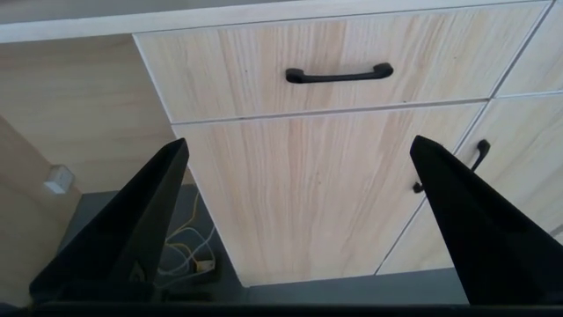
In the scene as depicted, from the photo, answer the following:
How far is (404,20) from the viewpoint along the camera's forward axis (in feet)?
1.094

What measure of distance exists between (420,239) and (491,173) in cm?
33.8

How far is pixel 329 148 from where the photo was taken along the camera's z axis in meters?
0.493

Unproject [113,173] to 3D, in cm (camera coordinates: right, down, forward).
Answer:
(-72.0, 5.7, 122.5)

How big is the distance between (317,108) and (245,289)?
2.874ft

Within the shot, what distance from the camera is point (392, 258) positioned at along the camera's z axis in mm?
1027

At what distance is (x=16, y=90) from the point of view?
2.863 feet

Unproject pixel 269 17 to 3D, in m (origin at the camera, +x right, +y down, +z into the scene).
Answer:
(-0.012, -0.152, 0.305)

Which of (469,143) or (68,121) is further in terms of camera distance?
(68,121)

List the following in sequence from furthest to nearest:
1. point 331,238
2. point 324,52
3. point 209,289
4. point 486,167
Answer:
1. point 209,289
2. point 331,238
3. point 486,167
4. point 324,52

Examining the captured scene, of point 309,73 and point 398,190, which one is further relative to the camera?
point 398,190

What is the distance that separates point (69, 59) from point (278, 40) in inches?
31.30

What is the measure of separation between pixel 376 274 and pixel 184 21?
111.6cm

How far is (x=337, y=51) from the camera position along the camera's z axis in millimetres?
351

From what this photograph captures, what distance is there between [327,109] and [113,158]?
3.452 ft

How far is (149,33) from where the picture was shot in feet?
1.001

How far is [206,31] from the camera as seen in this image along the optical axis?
309 millimetres

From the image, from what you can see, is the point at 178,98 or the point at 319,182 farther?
the point at 319,182

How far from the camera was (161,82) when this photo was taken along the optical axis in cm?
34.8

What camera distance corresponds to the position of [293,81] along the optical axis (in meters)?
0.361

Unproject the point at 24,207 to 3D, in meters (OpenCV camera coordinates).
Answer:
(-0.938, 0.173, 1.040)

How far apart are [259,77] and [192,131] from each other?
13.4 centimetres

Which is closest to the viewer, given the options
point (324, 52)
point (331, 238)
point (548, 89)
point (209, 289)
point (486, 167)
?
point (324, 52)
